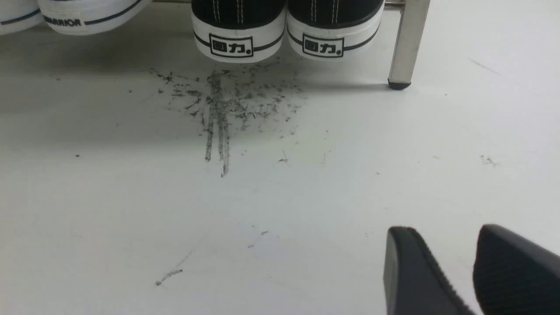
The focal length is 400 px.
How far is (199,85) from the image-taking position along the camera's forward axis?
0.336m

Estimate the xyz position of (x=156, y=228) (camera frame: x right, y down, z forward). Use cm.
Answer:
(-8.1, 3.9, 24.5)

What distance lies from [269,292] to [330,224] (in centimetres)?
5.5

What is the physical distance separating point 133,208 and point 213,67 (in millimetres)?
154

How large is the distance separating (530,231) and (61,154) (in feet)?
1.041

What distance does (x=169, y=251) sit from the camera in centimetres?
23.4

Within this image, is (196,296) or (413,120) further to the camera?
(413,120)

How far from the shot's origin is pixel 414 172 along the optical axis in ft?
0.870

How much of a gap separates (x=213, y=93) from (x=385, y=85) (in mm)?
142

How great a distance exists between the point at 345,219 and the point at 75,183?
0.185m

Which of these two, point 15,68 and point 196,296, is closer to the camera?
point 196,296

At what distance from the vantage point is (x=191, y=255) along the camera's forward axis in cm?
23.2

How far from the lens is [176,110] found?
0.317 metres

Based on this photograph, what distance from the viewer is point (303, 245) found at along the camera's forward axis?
0.234m

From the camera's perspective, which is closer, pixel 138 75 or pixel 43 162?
pixel 43 162

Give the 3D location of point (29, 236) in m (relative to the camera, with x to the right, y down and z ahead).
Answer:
(-0.160, 0.044, 0.246)

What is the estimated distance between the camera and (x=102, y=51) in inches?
14.80

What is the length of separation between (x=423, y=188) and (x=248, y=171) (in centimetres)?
11.6

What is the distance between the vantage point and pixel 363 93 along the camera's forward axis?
1.051ft

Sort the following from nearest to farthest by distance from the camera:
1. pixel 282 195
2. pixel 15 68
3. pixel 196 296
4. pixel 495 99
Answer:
pixel 196 296, pixel 282 195, pixel 495 99, pixel 15 68

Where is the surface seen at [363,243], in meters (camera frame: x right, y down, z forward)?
(0.044, 0.046, 0.233)

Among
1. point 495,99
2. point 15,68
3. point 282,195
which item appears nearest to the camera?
point 282,195

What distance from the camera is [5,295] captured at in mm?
221
